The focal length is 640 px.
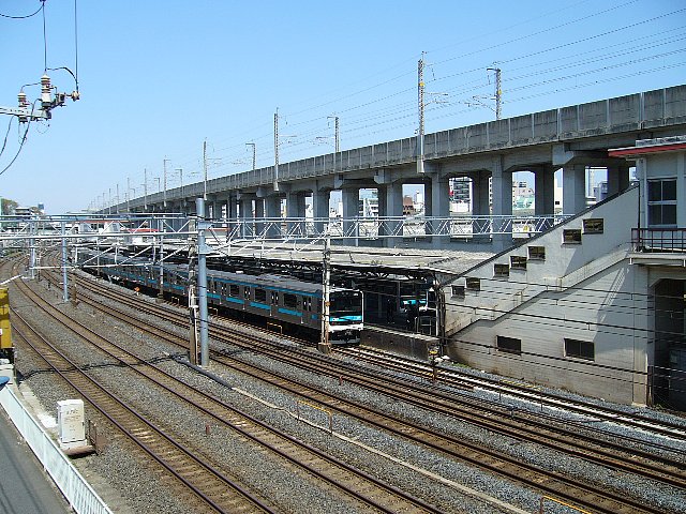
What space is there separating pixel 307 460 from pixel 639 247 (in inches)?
405

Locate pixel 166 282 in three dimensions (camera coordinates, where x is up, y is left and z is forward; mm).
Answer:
(-1465, 10255, 37094)

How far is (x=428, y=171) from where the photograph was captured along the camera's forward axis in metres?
29.2

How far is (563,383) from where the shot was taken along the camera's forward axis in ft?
59.5

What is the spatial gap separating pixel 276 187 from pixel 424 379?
27007 mm

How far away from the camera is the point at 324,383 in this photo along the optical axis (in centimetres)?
1777

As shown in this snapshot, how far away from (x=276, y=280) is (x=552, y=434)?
1509 cm

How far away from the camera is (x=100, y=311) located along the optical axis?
34.6 metres

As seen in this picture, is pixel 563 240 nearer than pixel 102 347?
Yes

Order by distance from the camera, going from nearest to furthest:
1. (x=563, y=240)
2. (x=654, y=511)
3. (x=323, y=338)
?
(x=654, y=511) → (x=563, y=240) → (x=323, y=338)

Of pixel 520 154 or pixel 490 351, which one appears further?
pixel 520 154

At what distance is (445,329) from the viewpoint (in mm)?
21859

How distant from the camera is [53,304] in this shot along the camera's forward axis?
124 ft

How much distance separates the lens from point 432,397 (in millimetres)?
16422

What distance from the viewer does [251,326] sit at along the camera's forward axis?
2823 centimetres

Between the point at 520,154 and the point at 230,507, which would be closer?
the point at 230,507

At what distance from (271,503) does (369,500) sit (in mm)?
1521

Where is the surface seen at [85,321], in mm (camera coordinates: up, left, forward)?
(-3119, 12398, 30672)

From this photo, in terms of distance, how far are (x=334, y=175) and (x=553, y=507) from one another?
28.9m

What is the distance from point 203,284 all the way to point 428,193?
24.1 metres

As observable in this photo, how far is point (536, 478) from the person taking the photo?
1119 cm

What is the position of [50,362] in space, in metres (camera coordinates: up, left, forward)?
(-3.47, 9.60, 20.97)

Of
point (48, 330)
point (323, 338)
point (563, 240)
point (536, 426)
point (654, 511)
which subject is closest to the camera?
point (654, 511)
